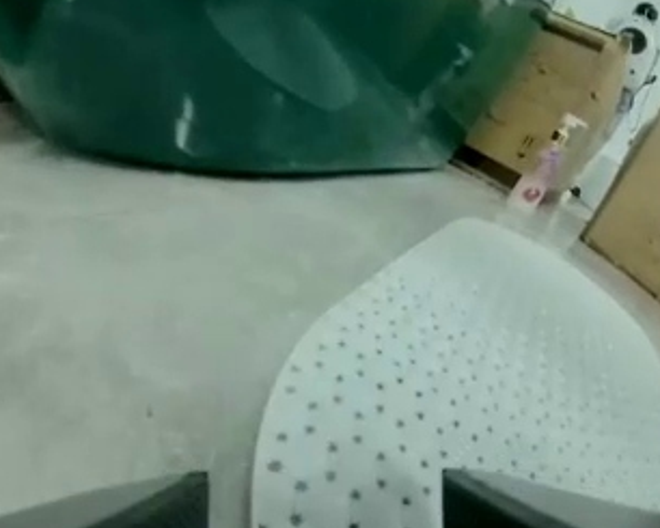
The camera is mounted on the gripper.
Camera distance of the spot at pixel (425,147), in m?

~0.609m

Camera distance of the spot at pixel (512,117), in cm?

~81.9cm

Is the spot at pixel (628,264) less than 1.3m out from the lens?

yes

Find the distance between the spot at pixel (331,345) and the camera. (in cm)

~17.7cm

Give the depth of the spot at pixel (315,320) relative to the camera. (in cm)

~20.4cm

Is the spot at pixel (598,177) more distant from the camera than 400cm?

no

